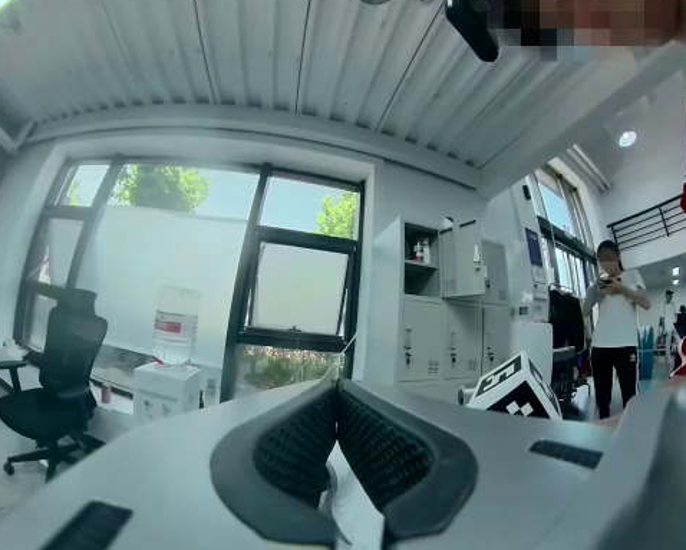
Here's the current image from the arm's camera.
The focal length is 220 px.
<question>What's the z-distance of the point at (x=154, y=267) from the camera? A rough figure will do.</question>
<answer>Roughly 165 cm.</answer>
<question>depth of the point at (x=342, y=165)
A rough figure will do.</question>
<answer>Roughly 203 cm.</answer>
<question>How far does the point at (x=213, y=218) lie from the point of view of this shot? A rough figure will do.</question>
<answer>Roughly 187 cm.</answer>
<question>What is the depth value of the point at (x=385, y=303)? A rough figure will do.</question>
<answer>Roughly 136 cm.</answer>
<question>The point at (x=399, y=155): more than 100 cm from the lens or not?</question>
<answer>Yes.</answer>
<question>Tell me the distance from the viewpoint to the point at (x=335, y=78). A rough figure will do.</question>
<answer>Roughly 142 cm.</answer>
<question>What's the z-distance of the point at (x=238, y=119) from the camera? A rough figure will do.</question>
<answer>Roughly 161 cm.</answer>
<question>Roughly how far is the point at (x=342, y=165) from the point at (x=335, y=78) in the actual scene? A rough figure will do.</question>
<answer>Roughly 81 cm.</answer>
